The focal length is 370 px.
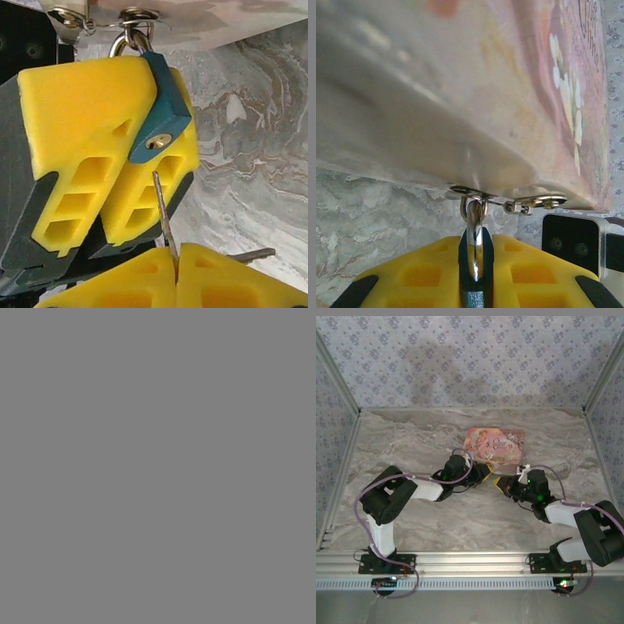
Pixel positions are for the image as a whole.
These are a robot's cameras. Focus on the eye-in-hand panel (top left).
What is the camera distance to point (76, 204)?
113 millimetres

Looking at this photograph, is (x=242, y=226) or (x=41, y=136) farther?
(x=242, y=226)

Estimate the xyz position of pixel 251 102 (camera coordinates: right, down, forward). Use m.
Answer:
(0.055, -0.029, 0.207)

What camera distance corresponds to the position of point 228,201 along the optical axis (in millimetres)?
241

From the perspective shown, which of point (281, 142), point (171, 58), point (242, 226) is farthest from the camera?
point (171, 58)

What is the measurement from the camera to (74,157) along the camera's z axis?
9.7cm

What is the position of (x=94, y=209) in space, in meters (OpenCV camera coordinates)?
(-0.018, 0.017, 0.116)

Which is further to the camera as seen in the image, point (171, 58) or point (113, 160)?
point (171, 58)

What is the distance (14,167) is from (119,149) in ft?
0.10

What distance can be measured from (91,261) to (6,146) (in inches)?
2.32

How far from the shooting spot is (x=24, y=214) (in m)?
0.10

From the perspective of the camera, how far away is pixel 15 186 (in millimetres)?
107

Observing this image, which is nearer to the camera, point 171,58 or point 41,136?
point 41,136

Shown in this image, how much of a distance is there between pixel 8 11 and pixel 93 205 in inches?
4.10

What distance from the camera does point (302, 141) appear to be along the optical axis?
171 mm

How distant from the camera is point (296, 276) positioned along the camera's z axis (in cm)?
18.4

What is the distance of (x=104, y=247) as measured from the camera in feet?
0.45

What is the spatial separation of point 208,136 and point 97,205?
0.508 feet

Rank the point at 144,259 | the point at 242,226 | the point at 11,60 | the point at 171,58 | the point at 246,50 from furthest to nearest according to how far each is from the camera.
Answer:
the point at 171,58, the point at 242,226, the point at 246,50, the point at 11,60, the point at 144,259

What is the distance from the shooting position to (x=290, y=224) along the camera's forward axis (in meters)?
0.19

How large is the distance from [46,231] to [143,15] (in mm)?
71

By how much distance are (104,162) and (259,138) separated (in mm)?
121

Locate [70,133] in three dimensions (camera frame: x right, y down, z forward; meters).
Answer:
(-0.021, -0.006, 0.097)
